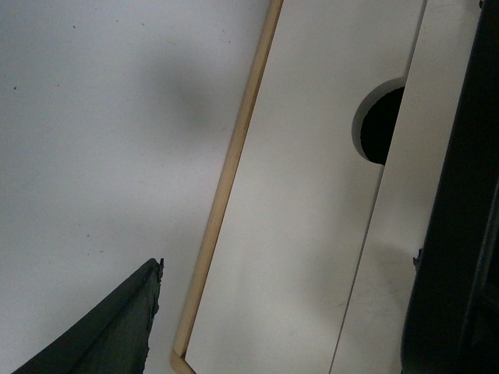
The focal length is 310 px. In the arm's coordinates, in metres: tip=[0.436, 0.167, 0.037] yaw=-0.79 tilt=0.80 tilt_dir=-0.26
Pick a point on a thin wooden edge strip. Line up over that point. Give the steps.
Thin wooden edge strip: pixel (235, 151)
Where the gripper would land: (126, 201)
Gap right in the picture: about 0.076 m
Gap up in the picture: about 0.031 m
Picture right, in the arm's axes = (cos(yaw), sin(yaw)) = (cos(-0.79), sin(-0.79)) = (0.704, -0.710)
Picture up, in the arm's axes = (-sin(yaw), cos(yaw)) = (0.710, 0.704)
Move = gap right * picture right + gap up * picture up = 0.076 * (0.704, -0.710) + 0.031 * (0.710, 0.704) = (0.076, -0.032) m
Target = tip + move = (0.436, 0.167) + (0.076, -0.032) = (0.512, 0.135) m
Distance to move = sqrt(0.076^2 + (-0.032)^2) = 0.082 m
Lined up already (within 0.02 m)? 0.082 >= 0.02, so no
